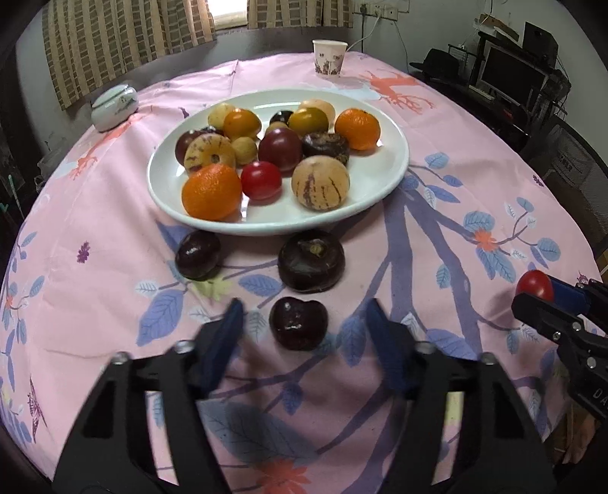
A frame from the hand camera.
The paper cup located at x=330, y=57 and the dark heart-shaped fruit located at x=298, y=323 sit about 0.482 meters from each other.
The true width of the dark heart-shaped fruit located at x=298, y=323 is 0.031 meters.
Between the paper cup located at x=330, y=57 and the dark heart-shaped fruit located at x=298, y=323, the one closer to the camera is the dark heart-shaped fruit.
